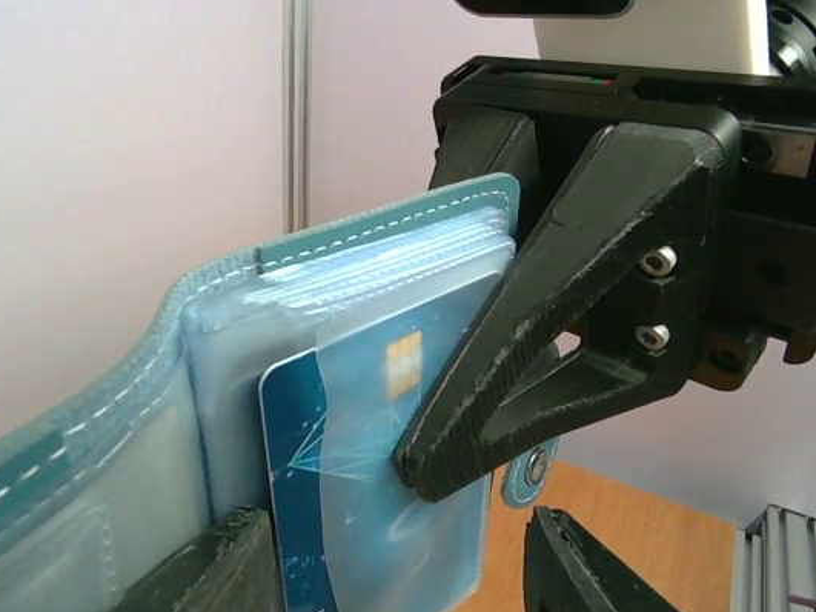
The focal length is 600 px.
what in-plane offset gets the end effector aligned with the blue card @ column 369, row 488 in the wrist cam view -> left 0.5 centimetres and up 0.5 centimetres
How far must you still advance to be level with the blue card @ column 369, row 488? -> 0.7 centimetres
